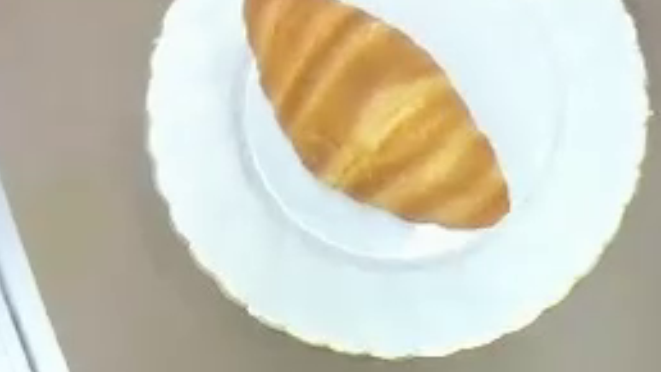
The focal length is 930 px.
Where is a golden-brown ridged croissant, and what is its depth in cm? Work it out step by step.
Location: (380, 124)
Edge pixels: (297, 153), (433, 62)
Size in the image = √((433 − 297)² + (153 − 62)²) = 164 px
Actual size ≈ 6.7 cm
Distance from the camera = focal length × actual size / size in the image = 930 × 6.7 / 164 = 38.0 cm
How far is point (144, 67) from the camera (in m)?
0.41
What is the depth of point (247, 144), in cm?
40.1
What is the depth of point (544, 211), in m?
0.41
